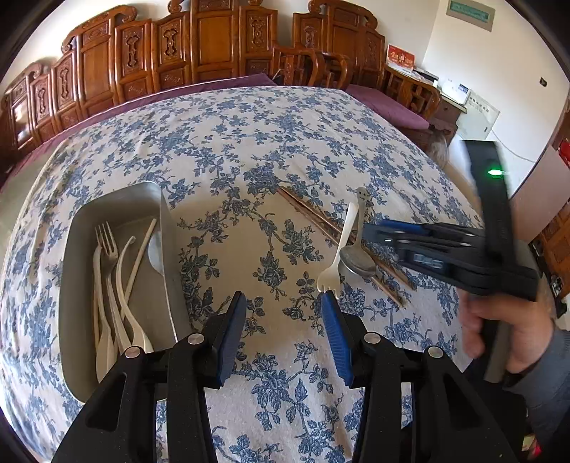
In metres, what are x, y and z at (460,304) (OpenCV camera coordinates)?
(0.159, 0.057, 0.146)

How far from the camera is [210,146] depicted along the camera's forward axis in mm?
329

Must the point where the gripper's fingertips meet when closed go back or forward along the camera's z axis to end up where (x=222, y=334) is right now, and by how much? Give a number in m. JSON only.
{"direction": "back", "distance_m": 0.047}

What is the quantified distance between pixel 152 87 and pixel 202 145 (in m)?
1.031

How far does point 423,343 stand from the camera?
0.186 meters

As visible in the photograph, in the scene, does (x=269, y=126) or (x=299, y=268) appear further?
(x=269, y=126)

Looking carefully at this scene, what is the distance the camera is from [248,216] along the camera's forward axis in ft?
0.836

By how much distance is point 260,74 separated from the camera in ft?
3.205

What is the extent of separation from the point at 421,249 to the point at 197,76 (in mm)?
1316

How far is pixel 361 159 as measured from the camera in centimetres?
36.1

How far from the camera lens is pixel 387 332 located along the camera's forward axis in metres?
0.193

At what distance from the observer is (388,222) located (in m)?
0.225

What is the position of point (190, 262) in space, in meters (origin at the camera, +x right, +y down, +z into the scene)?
(-0.098, 0.021, 0.213)

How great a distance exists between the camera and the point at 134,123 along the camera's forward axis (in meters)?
0.388

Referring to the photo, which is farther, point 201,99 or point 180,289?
point 201,99

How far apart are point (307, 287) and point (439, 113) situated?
63.70 inches

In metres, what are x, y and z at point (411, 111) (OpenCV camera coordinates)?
(0.757, -0.779, 0.973)

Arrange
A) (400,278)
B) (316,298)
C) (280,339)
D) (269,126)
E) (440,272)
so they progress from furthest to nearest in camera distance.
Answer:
(269,126)
(400,278)
(316,298)
(280,339)
(440,272)

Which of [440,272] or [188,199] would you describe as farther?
[188,199]

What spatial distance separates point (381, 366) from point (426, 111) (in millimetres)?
1495

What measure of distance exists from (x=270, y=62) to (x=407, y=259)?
52.20 inches

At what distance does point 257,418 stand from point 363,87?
5.325 feet

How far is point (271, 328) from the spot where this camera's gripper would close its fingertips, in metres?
0.071

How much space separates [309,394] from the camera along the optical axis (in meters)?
0.154

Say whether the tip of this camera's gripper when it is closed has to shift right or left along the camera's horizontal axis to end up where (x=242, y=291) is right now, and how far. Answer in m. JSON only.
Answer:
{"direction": "left", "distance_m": 0.040}

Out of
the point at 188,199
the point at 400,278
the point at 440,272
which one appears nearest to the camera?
the point at 440,272

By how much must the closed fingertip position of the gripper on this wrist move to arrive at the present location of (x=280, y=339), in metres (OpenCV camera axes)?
(-0.003, 0.051, 0.051)
